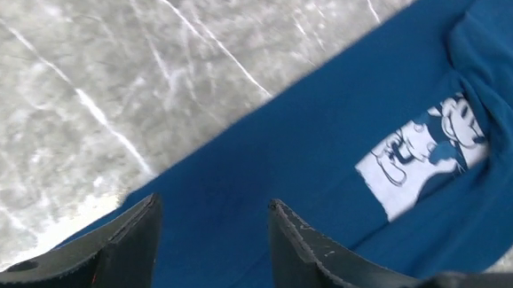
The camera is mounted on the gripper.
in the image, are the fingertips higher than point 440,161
No

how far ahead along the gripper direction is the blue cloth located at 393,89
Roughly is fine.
Around 16 centimetres

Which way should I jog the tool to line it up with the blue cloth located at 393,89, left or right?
Right

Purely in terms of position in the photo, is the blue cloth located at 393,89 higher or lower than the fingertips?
Higher

